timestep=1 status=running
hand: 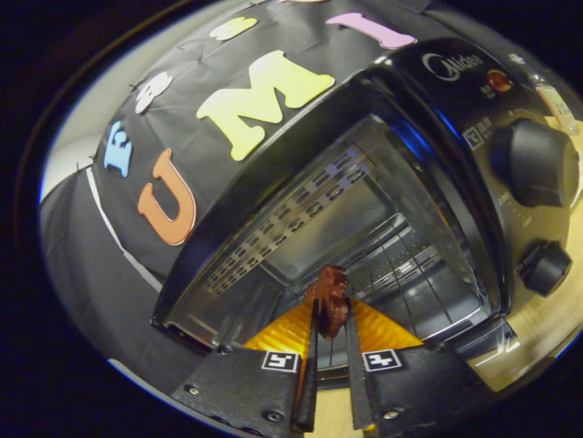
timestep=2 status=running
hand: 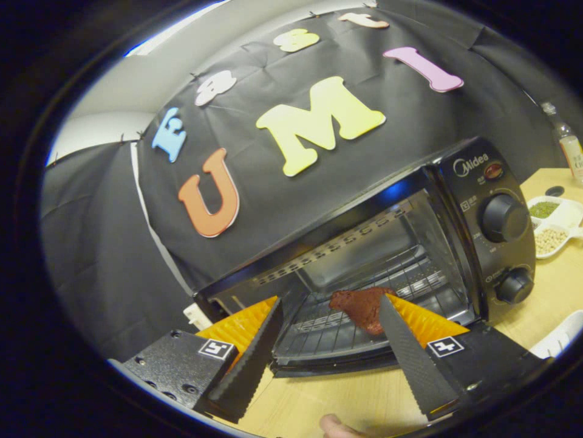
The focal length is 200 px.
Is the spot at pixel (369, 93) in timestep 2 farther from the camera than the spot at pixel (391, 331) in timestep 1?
Yes

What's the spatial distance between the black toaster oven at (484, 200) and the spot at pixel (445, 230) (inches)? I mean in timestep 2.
1.7 inches

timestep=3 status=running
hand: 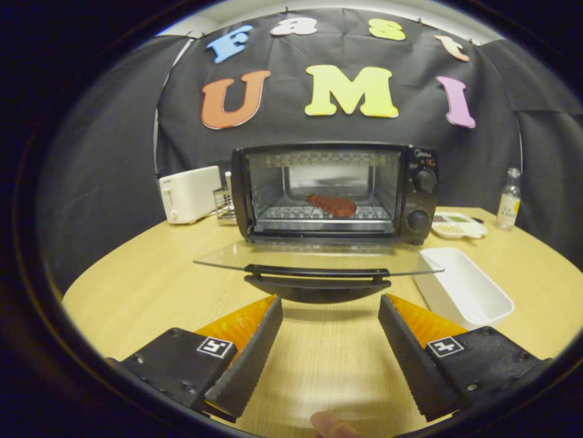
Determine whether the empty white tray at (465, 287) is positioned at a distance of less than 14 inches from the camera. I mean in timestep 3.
Yes

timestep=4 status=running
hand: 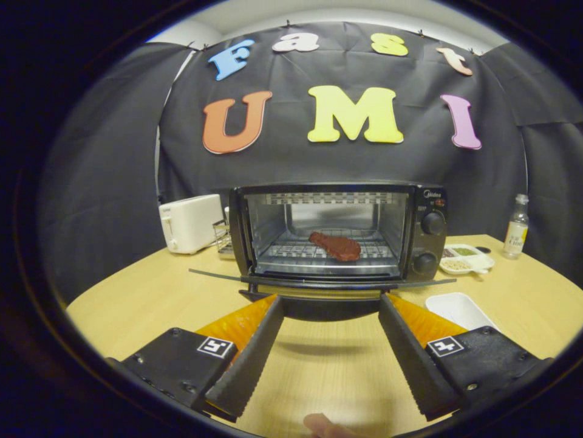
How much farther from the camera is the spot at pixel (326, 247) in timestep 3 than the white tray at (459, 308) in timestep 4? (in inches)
7.4 inches

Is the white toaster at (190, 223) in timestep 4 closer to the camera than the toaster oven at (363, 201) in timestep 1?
No

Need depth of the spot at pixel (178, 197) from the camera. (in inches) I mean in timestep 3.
20.1 inches

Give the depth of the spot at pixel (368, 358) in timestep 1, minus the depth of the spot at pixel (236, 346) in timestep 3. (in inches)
-1.0 inches

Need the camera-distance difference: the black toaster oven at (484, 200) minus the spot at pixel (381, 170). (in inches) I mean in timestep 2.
-15.8 inches

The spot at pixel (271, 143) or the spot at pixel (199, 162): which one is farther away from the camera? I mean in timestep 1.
The spot at pixel (199, 162)

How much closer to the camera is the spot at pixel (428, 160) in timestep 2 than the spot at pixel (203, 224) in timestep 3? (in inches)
17.3 inches

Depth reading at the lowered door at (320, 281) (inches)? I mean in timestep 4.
12.1 inches

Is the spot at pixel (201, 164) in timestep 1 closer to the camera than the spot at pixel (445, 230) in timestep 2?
No

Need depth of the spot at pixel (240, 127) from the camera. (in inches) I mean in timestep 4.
27.5 inches

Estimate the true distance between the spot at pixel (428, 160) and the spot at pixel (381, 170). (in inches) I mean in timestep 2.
16.7 inches

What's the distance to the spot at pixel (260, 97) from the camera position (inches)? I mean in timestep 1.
17.1 inches

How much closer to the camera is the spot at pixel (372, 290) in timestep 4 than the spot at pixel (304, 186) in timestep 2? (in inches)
11.8 inches

